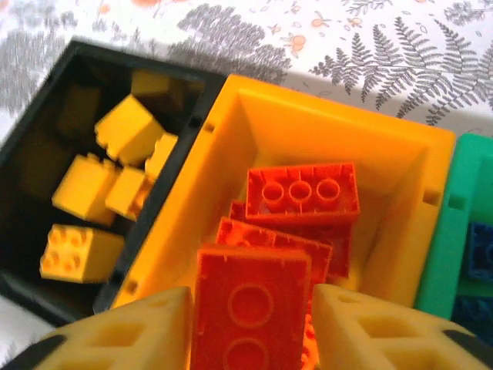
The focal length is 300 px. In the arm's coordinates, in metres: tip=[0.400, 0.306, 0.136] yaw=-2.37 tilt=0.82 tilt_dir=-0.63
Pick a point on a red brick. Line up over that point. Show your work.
Red brick: pixel (250, 270)
Spot straight below the gripper: (252, 299)
Error right in the picture ≈ 0.002 m
Error up in the picture ≈ 0.008 m
Picture right, in the arm's axes = (cos(yaw), sin(yaw)) = (cos(-2.37), sin(-2.37)) = (-0.717, -0.697)
Picture up, in the arm's axes = (-sin(yaw), cos(yaw)) = (0.697, -0.717)
Move = error right × picture right + error up × picture up = 0.002 × (-0.717, -0.697) + 0.008 × (0.697, -0.717) = (0.004, -0.007) m
Target = tip + move = (0.400, 0.306) + (0.004, -0.007) = (0.404, 0.299) m
Distance to move = √(0.004² + (-0.007)²) = 0.008 m
Lined up before the move (within 0.02 m)? 0.008 < 0.02, so yes
